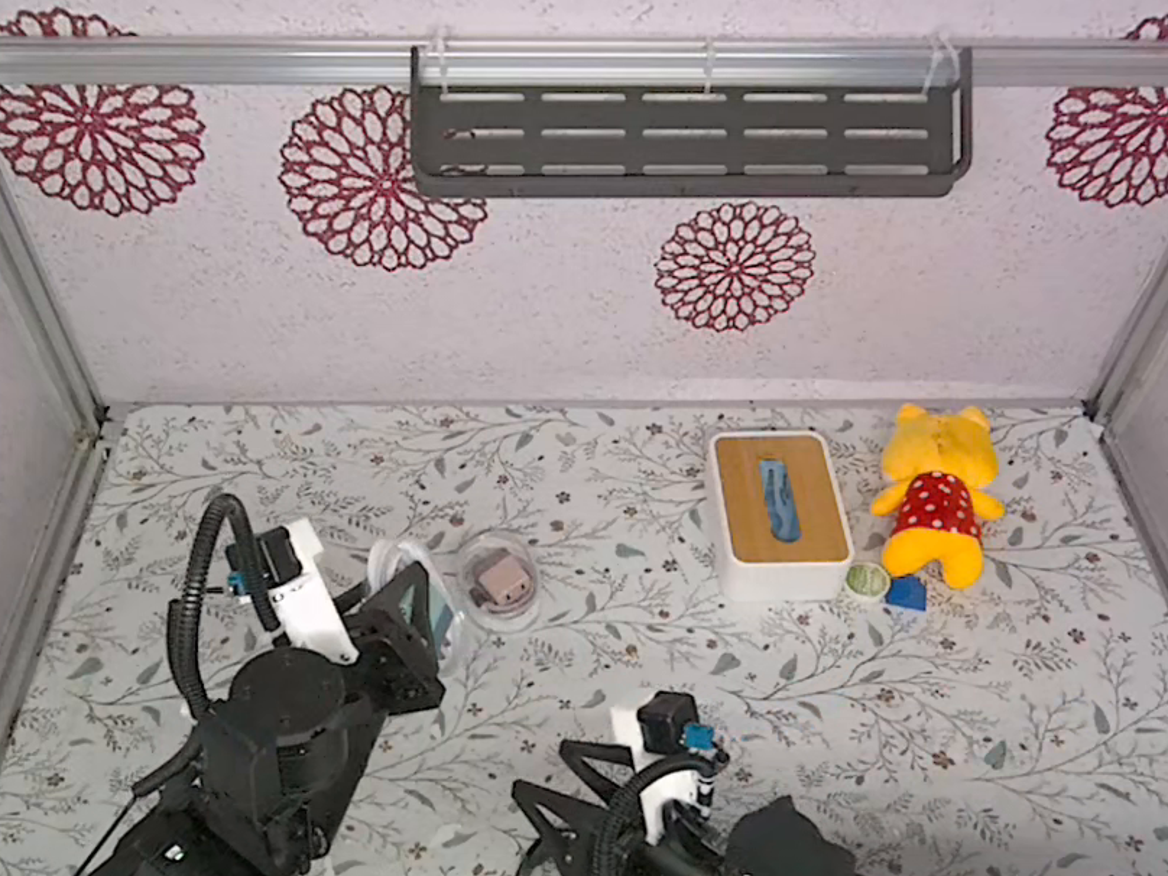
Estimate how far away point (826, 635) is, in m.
1.05
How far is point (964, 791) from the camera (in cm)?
94.6
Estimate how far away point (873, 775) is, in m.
0.95
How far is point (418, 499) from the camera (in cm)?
115.7
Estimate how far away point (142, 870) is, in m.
0.54
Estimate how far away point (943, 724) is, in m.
0.99
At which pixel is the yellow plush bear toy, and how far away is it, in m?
(940, 466), 1.090 m
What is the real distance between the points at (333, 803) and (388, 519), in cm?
57.6
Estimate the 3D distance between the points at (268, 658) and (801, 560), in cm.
62.0
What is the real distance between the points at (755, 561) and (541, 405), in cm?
34.4
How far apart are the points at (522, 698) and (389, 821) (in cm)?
16.3
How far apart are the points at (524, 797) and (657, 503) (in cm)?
49.8
